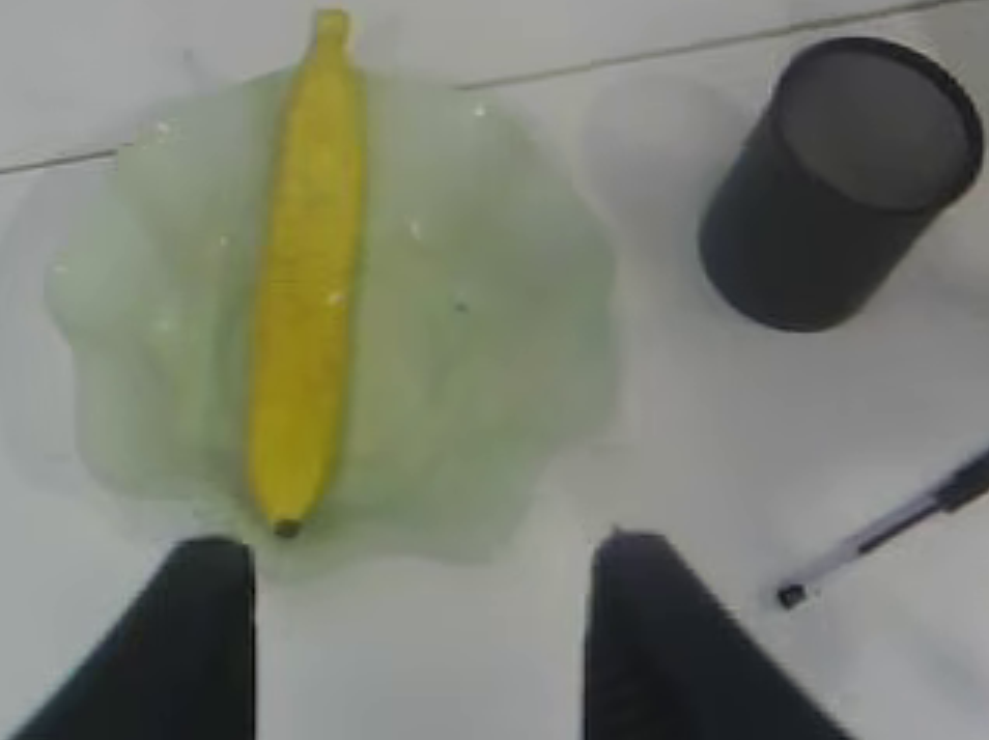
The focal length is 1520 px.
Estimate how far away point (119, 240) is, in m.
0.592
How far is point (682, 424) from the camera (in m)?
0.621
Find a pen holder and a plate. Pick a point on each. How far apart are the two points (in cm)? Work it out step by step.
Pen holder: pixel (835, 188), depth ~ 56.0 cm
Plate: pixel (502, 281), depth ~ 62.5 cm
Offset in the image plane ~ 12.2 cm
Depth offset = 62.5 - 56.0 = 6.5 cm
Distance = sqrt(offset in the image plane**2 + depth offset**2) = sqrt(12.2**2 + 6.5**2) = 13.8 cm
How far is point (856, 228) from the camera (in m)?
0.577
